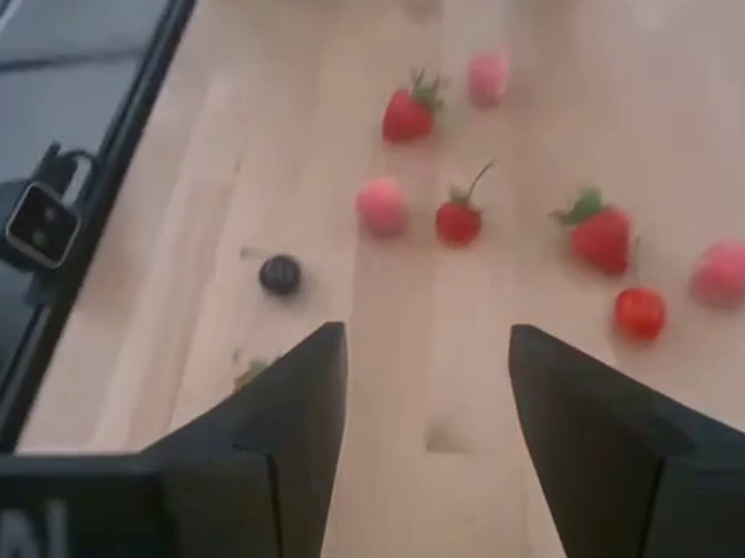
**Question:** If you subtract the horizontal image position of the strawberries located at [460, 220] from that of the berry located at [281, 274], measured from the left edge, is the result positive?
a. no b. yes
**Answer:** a

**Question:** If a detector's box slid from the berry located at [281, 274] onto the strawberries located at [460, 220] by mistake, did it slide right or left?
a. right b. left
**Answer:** a

